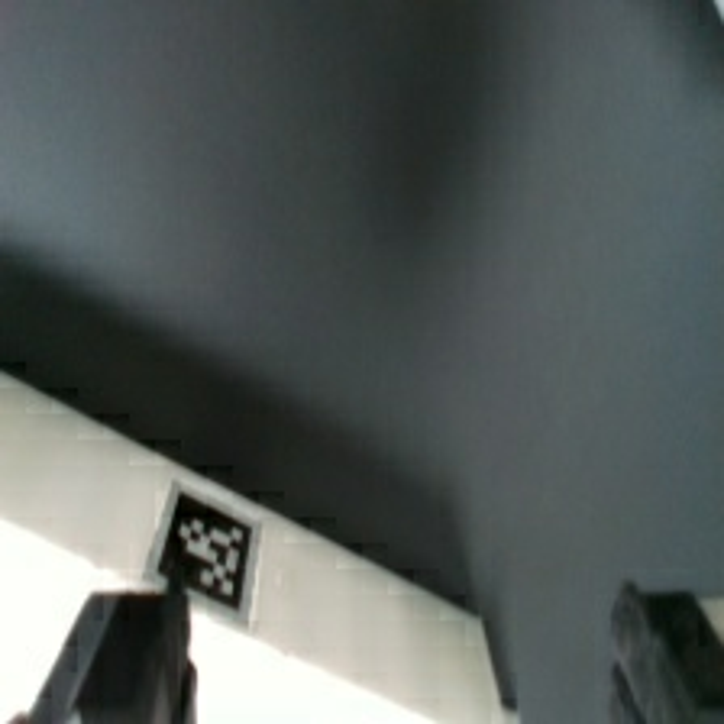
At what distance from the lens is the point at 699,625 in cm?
7.4

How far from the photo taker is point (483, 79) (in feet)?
0.409

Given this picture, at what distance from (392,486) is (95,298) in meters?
0.084

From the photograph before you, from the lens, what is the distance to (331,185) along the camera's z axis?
0.420 feet

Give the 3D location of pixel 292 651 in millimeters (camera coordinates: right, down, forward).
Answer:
(-18, 40, 123)

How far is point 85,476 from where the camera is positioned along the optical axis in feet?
0.417

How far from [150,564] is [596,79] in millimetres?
126

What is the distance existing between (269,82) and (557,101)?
71 mm

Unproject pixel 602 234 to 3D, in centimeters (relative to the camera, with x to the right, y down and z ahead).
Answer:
(6.2, -1.8, 13.6)

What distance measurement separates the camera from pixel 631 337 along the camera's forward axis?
0.469 feet

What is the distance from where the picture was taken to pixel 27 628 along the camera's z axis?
149 mm

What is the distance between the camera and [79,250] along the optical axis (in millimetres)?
128

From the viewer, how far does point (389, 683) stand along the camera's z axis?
130 millimetres

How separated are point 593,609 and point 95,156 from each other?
6.31 inches

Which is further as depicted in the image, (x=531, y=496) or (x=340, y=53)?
(x=531, y=496)

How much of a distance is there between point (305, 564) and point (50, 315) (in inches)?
2.97

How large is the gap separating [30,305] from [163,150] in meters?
0.042

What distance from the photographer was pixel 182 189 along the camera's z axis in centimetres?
12.6

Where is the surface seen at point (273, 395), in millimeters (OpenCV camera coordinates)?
(-26, 6, 140)

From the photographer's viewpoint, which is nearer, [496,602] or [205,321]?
[205,321]
